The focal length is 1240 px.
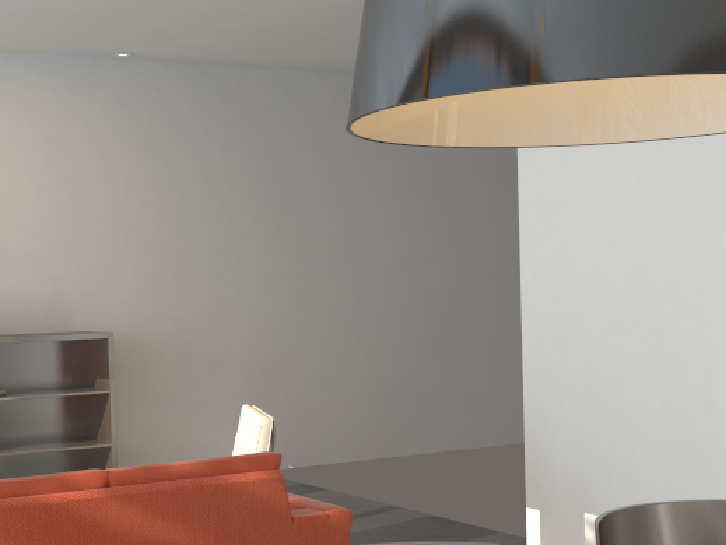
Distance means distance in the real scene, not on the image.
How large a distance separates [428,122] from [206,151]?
792 cm

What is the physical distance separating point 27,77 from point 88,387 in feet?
7.36

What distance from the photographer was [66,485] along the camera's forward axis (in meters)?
3.85

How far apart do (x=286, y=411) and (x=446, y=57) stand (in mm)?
8647

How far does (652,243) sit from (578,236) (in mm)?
481

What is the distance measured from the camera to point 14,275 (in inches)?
338

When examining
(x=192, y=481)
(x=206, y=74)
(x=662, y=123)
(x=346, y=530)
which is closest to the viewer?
(x=662, y=123)

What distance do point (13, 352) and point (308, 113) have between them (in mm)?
3086

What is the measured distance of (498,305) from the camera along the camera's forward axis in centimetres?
1092

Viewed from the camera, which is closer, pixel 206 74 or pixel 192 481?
pixel 192 481

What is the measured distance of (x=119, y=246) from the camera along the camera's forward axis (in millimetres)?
9025

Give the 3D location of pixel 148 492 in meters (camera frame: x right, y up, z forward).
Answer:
(-0.69, -0.71, 3.92)

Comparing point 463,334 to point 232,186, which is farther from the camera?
point 463,334

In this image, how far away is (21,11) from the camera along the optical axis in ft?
24.3

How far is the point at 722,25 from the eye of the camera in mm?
1168

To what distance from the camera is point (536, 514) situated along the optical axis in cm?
646

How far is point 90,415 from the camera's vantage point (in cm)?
857

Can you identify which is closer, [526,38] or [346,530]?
[526,38]

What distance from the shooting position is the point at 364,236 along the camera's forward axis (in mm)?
10184

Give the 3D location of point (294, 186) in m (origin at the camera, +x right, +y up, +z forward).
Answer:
(-0.55, 0.68, 9.84)

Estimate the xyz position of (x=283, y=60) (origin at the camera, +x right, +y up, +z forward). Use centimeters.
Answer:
(-61, 160, 944)

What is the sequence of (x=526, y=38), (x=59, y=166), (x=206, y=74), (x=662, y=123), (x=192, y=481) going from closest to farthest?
(x=526, y=38) → (x=662, y=123) → (x=192, y=481) → (x=59, y=166) → (x=206, y=74)

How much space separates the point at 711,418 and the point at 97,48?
200 inches
